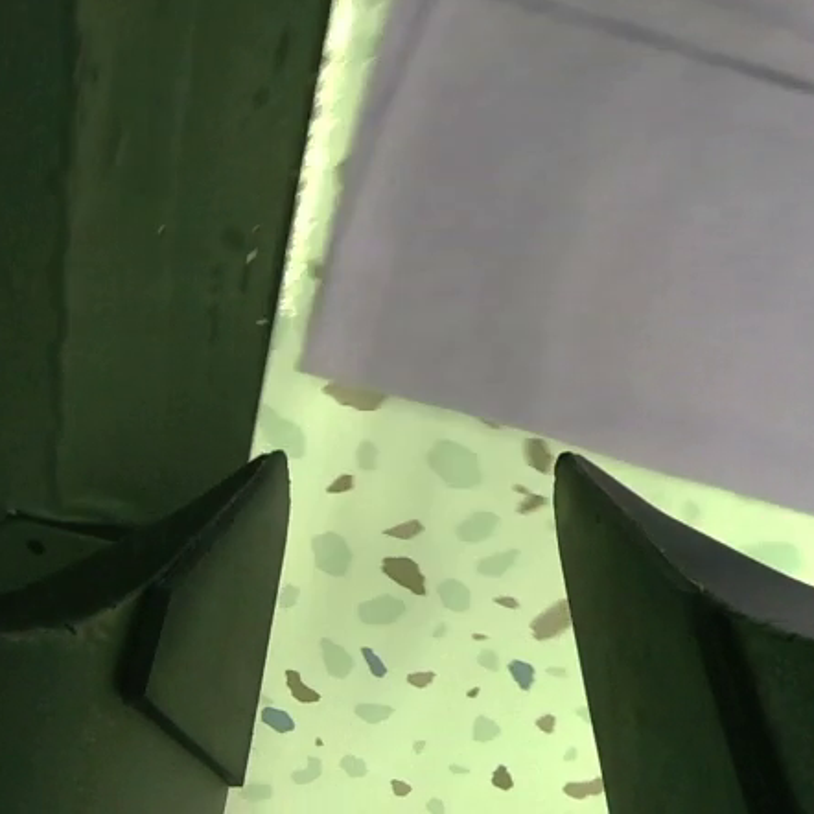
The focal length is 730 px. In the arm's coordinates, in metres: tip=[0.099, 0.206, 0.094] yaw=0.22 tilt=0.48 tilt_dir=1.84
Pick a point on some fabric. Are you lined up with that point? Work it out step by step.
Fabric: pixel (665, 220)
Spot straight below the gripper: (427, 339)
Offset right in the image ≈ 0.068 m
Offset up in the image ≈ 0.038 m
Image right, in the arm's axes = (cos(yaw), sin(yaw)) = (cos(0.22), sin(0.22)) = (0.976, 0.218)
Image up, in the arm's axes = (-sin(yaw), cos(yaw)) = (-0.218, 0.976)
Move = offset right × image right + offset up × image up = 0.068 × (0.976, 0.218) + 0.038 × (-0.218, 0.976) = (0.058, 0.052) m
Goal = tip + move = (0.099, 0.206) + (0.058, 0.052) = (0.157, 0.258) m
Distance to move = √(0.058² + 0.052²) = 0.078 m
Lined up (within 0.02 m)? 0.078 ≥ 0.02, so no
